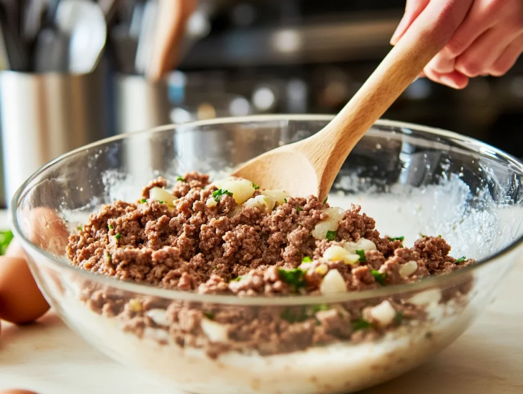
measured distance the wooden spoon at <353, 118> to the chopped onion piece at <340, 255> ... 0.131 meters
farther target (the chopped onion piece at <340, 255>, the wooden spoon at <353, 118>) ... The wooden spoon
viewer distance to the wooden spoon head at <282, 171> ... 0.640 meters
